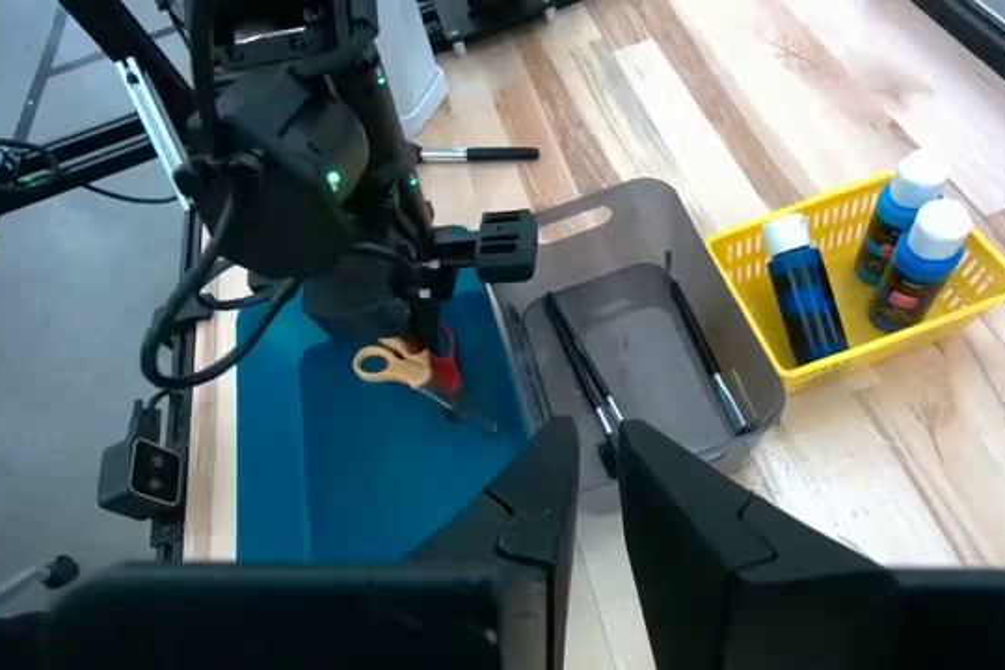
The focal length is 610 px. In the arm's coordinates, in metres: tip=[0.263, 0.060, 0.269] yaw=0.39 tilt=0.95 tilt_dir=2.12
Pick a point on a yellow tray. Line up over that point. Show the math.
Yellow tray: at (985, 281)
Going straight down, the gripper lands at: (666, 635)
Error right in the picture ≈ 0.213 m
Error up in the picture ≈ 0.185 m
Picture right, in the arm's axes = (cos(yaw), sin(yaw)) = (cos(0.39), sin(0.39)) = (0.925, 0.380)
Picture up, in the arm's axes = (-sin(yaw), cos(yaw)) = (-0.380, 0.925)
Move = error right × picture right + error up × picture up = 0.213 × (0.925, 0.380) + 0.185 × (-0.380, 0.925) = (0.127, 0.252) m
New position = tip + move = (0.263, 0.060) + (0.127, 0.252) = (0.390, 0.312) m
Distance to move = √(0.127² + 0.252²) = 0.282 m
Lined up before the move (within 0.02 m)? 0.282 ≥ 0.02, so no
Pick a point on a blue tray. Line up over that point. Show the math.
Blue tray: at (361, 468)
Going straight down, the gripper lands at: (666, 635)
Error right in the picture ≈ -0.205 m
Error up in the picture ≈ 0.111 m
Picture right, in the arm's axes = (cos(yaw), sin(yaw)) = (cos(0.39), sin(0.39)) = (0.925, 0.380)
Picture up, in the arm's axes = (-sin(yaw), cos(yaw)) = (-0.380, 0.925)
Move = error right × picture right + error up × picture up = -0.205 × (0.925, 0.380) + 0.111 × (-0.380, 0.925) = (-0.232, 0.025) m
New position = tip + move = (0.263, 0.060) + (-0.232, 0.025) = (0.031, 0.085) m
Distance to move = √((-0.232)² + 0.025²) = 0.233 m
Lined up before the move (within 0.02 m)? 0.233 ≥ 0.02, so no
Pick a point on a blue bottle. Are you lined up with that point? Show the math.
Blue bottle: at (799, 280)
Going straight down, the gripper lands at: (666, 635)
Error right in the picture ≈ 0.104 m
Error up in the picture ≈ 0.193 m
Picture right, in the arm's axes = (cos(yaw), sin(yaw)) = (cos(0.39), sin(0.39)) = (0.925, 0.380)
Picture up, in the arm's axes = (-sin(yaw), cos(yaw)) = (-0.380, 0.925)
Move = error right × picture right + error up × picture up = 0.104 × (0.925, 0.380) + 0.193 × (-0.380, 0.925) = (0.023, 0.218) m
New position = tip + move = (0.263, 0.060) + (0.023, 0.218) = (0.286, 0.278) m
Distance to move = √(0.023² + 0.218²) = 0.219 m
Lined up (within 0.02 m)? 0.219 ≥ 0.02, so no
